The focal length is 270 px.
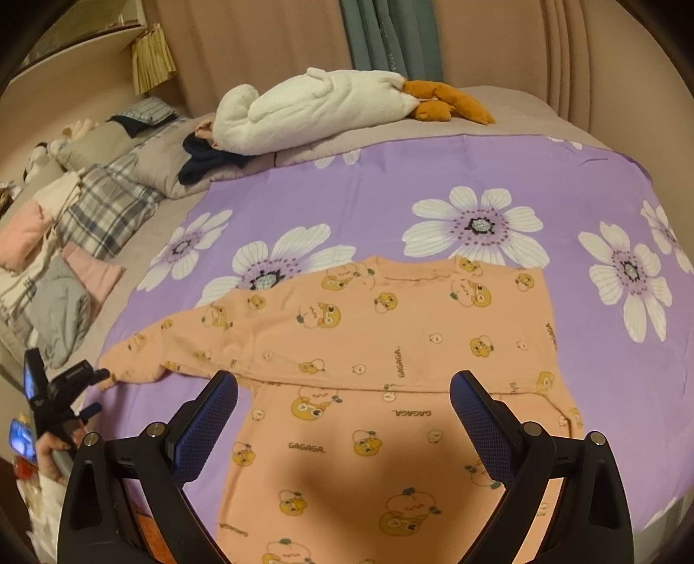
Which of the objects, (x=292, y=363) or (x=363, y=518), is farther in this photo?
(x=292, y=363)

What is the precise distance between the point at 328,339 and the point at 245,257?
9.12 inches

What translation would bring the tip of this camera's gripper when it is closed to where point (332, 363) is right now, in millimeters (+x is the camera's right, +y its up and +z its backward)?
(-16, -30, -138)

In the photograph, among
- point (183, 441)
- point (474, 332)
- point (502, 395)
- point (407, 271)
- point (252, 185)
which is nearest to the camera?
point (183, 441)

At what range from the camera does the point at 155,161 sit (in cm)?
67.2

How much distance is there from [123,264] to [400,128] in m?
0.817

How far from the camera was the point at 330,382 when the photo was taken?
253 mm

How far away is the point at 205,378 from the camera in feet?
0.924

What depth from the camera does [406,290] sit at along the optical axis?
312 millimetres

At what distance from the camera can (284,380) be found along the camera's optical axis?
261 millimetres

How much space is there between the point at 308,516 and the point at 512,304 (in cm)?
29.8

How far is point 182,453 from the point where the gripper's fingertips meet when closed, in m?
0.087

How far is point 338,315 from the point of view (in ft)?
1.007

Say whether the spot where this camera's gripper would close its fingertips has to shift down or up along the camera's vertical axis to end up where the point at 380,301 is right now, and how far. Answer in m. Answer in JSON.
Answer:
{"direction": "up", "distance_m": 0.033}

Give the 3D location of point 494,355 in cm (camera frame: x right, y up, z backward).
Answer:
(14.8, -5.7, -23.4)

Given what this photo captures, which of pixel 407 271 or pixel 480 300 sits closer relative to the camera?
pixel 480 300

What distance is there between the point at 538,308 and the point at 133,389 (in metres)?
0.549

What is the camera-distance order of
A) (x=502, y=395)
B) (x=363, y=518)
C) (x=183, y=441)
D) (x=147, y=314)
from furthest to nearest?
(x=147, y=314), (x=502, y=395), (x=363, y=518), (x=183, y=441)

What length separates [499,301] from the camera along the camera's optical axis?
10.63 inches

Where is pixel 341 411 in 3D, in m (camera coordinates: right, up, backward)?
(-0.004, -0.105, -0.232)

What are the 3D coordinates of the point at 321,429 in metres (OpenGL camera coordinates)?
(-0.023, -0.119, -0.223)

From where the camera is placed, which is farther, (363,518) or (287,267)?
(287,267)

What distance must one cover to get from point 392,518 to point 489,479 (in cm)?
8.6

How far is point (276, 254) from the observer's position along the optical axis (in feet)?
1.353

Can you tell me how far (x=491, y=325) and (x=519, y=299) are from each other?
0.177ft

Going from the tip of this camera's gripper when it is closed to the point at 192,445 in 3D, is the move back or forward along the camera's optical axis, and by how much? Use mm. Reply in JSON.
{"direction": "back", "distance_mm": 62}

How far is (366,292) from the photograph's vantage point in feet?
1.058
